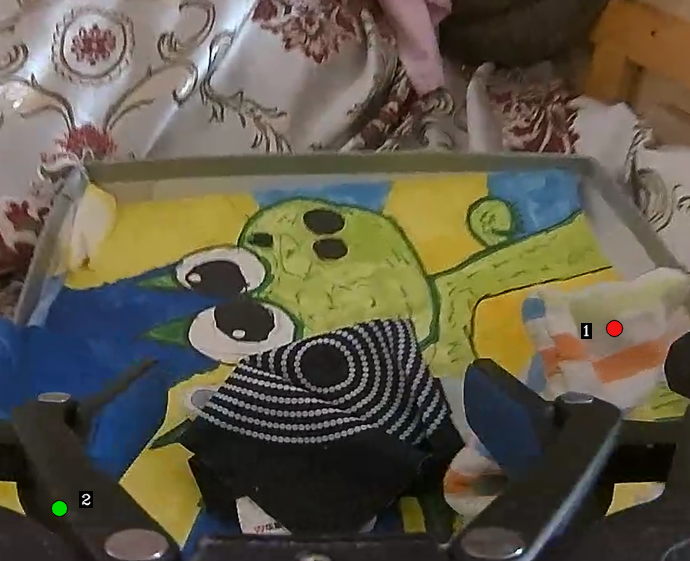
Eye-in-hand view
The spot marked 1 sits 22.0 centimetres from the camera.
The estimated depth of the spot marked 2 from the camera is 6.7 centimetres.
